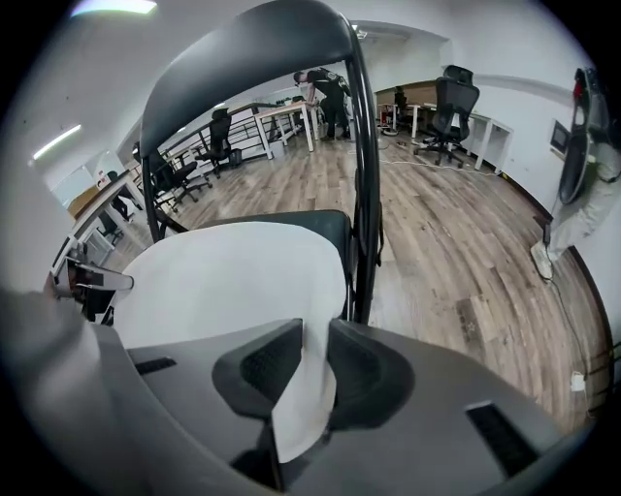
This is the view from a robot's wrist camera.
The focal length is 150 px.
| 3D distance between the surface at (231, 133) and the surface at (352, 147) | 2740 millimeters |
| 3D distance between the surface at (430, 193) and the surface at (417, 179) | 235 millimeters |
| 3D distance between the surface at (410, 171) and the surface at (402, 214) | 774 millimeters |
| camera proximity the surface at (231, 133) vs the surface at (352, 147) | the surface at (352, 147) |
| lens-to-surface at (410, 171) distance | 1183 millimeters |
